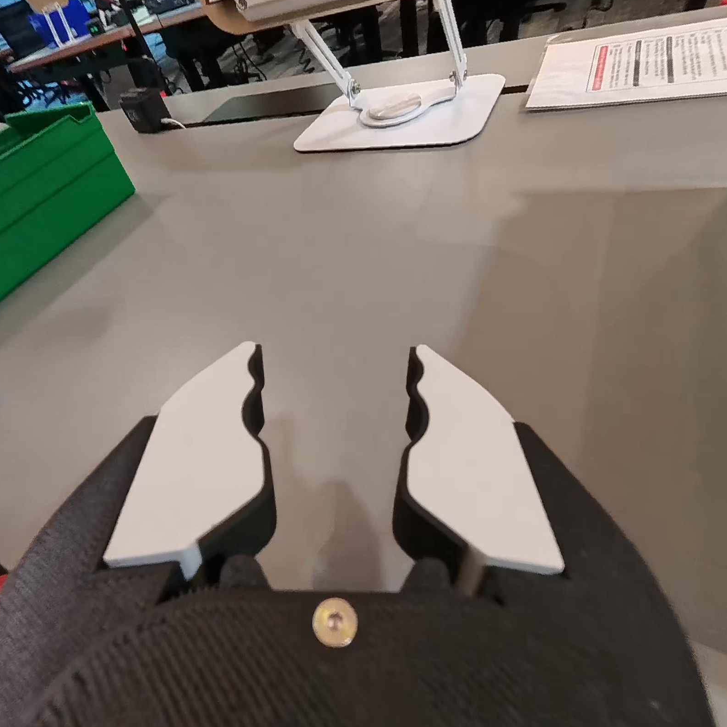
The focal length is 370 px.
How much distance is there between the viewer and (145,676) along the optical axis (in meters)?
0.04

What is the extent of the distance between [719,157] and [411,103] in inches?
11.54

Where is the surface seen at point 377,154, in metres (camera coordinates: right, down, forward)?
(0.013, -0.229, 0.409)

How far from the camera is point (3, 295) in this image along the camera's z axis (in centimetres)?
37.8

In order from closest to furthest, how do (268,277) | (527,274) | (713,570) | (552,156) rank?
(713,570) < (527,274) < (268,277) < (552,156)

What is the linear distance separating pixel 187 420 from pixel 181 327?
234mm

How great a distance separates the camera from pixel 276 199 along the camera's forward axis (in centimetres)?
39.2

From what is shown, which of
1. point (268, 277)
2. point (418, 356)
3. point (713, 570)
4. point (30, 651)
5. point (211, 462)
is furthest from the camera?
point (268, 277)

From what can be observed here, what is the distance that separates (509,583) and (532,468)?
28 mm

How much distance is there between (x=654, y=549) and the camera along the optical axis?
0.498ft

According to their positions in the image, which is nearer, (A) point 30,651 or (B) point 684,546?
(A) point 30,651

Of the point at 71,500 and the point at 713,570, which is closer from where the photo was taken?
the point at 71,500

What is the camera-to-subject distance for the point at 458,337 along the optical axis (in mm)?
233

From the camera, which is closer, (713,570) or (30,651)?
(30,651)

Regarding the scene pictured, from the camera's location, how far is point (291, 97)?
588 mm

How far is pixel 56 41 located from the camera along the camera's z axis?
6.661ft

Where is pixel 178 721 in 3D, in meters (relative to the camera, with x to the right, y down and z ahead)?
(-0.021, 0.040, 0.040)

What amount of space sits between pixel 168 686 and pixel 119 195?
579 mm

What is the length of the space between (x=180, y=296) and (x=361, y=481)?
0.788 feet

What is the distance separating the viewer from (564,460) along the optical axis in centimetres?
17.8

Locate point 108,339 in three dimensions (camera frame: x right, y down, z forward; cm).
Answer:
(-21.9, -2.0, 29.9)

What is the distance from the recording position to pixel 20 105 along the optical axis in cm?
321.0

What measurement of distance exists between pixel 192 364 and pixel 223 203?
9.44 inches
